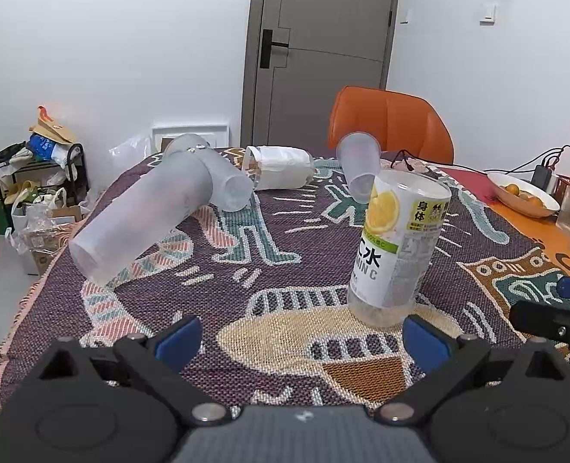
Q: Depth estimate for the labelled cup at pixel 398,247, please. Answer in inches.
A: 8.8 inches
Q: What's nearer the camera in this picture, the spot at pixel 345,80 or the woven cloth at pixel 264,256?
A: The woven cloth at pixel 264,256
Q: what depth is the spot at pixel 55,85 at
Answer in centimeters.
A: 137.8 centimeters
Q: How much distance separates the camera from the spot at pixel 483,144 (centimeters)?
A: 107.9 centimeters
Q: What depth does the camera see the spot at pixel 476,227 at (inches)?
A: 18.0 inches
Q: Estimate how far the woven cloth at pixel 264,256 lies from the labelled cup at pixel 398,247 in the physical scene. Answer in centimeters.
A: 16.5 centimeters
